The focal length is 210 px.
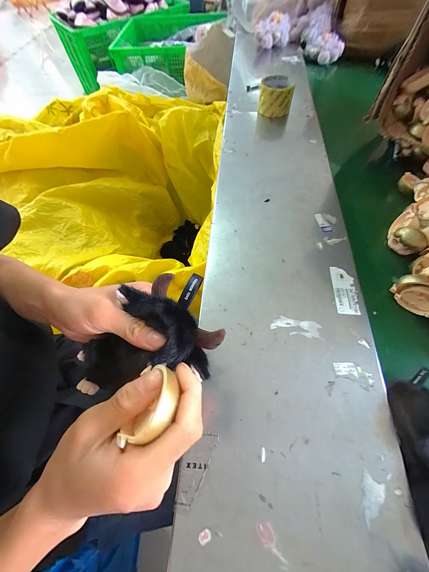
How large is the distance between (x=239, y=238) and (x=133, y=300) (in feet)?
0.812

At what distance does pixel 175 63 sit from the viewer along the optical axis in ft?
3.971

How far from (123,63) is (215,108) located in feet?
3.134

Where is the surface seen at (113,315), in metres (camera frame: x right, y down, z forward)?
(-0.085, 0.025, 0.181)

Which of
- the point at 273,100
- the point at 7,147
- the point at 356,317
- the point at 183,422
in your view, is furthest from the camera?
the point at 7,147

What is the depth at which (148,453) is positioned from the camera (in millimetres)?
127

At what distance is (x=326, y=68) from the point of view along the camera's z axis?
0.753 m

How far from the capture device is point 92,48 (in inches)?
55.35

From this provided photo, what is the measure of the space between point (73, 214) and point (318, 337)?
0.748 metres

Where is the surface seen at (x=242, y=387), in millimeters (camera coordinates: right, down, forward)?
(35, 127, 269)

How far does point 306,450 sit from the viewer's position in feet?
0.780

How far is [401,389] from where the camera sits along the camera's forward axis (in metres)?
0.262

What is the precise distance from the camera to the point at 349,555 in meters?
0.199

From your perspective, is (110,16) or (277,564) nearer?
(277,564)

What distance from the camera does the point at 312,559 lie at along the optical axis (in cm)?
20.0

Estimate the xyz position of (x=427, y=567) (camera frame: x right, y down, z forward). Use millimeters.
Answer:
(193, 255, 194)

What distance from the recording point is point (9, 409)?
0.820 ft

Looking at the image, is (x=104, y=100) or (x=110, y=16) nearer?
(x=104, y=100)

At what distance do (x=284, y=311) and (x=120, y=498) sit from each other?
26.1cm

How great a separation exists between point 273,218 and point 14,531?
46.3 cm

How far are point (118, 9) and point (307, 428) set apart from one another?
233.4 centimetres

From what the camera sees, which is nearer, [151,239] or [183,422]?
[183,422]

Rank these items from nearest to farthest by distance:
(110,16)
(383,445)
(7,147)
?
(383,445), (7,147), (110,16)
